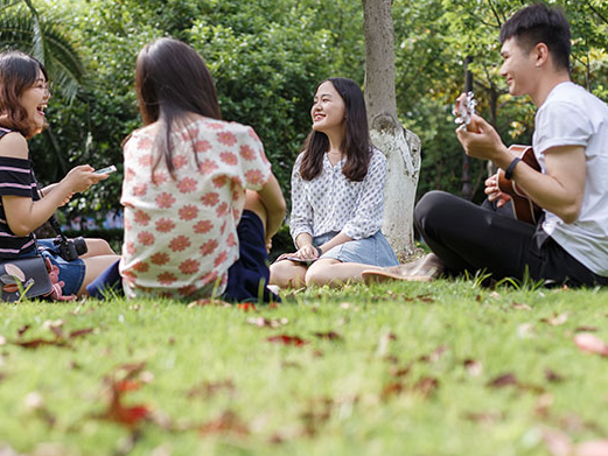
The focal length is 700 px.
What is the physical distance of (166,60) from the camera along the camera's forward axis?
11.4 feet

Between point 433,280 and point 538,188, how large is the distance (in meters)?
1.12

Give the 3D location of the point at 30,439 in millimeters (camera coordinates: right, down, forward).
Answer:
(-579, 448, 1458)

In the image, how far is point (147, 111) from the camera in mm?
3636

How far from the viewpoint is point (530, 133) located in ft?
88.5

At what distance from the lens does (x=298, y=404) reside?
1745mm

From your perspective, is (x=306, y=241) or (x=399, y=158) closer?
(x=306, y=241)

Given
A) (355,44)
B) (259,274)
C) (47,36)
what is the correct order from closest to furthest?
(259,274) → (47,36) → (355,44)

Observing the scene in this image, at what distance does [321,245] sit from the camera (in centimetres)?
583

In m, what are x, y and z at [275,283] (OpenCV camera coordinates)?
(-0.22, 0.44, 5.48)

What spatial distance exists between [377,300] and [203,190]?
1064 millimetres

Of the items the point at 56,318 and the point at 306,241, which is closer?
the point at 56,318

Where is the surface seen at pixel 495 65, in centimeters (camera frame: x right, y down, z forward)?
(480, -407, 1762)

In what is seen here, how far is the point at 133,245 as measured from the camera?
11.4ft

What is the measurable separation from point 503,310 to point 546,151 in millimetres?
1226

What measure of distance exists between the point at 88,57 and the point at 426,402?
549 inches

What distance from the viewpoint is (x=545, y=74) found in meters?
4.29

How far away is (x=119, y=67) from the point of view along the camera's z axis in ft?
44.4

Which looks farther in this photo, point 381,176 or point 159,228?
point 381,176

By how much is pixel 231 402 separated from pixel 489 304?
1.96 metres

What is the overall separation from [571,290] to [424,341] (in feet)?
6.18

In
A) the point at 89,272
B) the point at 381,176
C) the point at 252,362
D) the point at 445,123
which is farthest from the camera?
the point at 445,123

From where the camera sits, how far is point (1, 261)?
415cm
